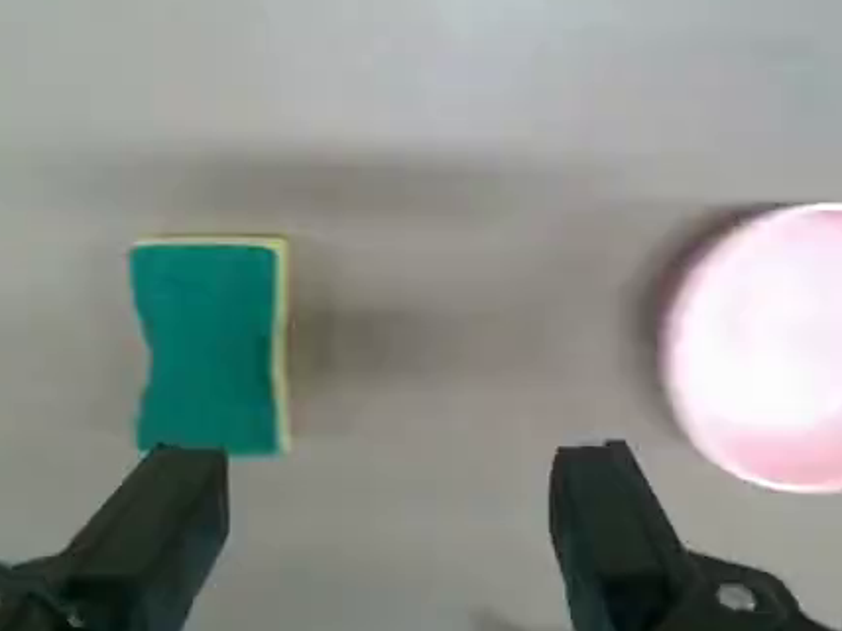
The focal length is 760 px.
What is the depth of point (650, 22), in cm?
36.1
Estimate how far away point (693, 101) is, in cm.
36.9
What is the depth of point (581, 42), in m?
0.361
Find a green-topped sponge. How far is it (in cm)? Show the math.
Position in the image: (213, 343)
Opposite edges: (147, 348), (287, 345)
Apparent size = sqrt((287 - 147)^2 + (348 - 345)^2) = 140 px
Actual size: about 6.4 cm
Distance = focal length * actual size / apparent size = 760 * 6.4 / 140 = 34.7 cm
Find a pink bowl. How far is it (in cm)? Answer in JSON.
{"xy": [819, 343], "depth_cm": 37.5}
